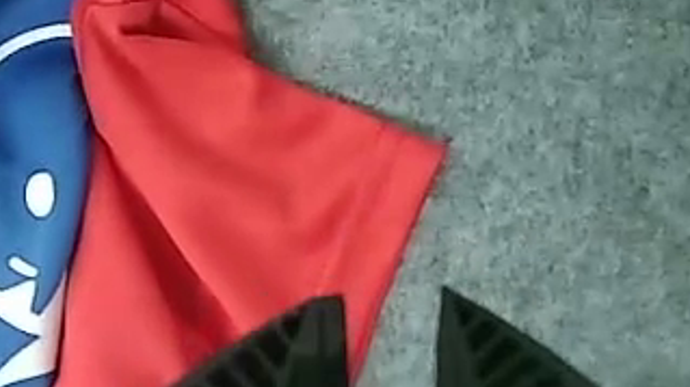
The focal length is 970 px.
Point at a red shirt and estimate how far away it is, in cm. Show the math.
Position in the image: (234, 223)
Edge pixels: (92, 172), (422, 202)
Apparent span = sqrt((422 - 92)^2 + (202 - 172)^2) = 331 px
Actual span: about 8.4 cm
Depth = focal length * actual span / apparent span = 970 * 8.4 / 331 = 24.6 cm
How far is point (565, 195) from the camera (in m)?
0.26
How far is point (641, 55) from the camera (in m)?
0.26
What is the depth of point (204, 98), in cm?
24.5
